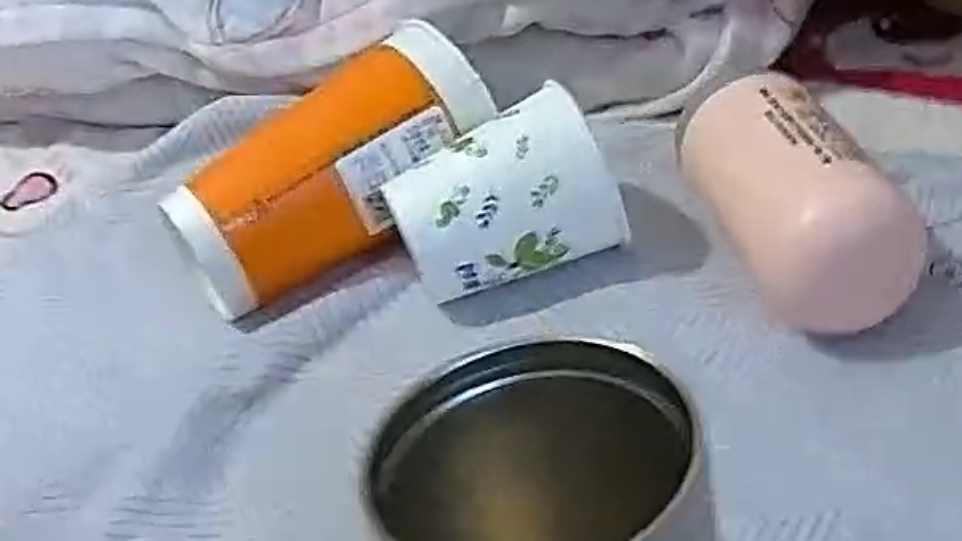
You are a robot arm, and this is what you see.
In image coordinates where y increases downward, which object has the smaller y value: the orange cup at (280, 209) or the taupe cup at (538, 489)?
the orange cup
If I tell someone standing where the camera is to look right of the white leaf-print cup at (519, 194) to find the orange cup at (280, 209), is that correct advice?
no
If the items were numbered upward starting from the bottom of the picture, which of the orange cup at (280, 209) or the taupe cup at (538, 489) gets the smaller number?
the taupe cup
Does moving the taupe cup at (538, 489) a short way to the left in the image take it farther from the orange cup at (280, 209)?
no
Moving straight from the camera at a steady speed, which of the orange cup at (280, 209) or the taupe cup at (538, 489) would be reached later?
the orange cup
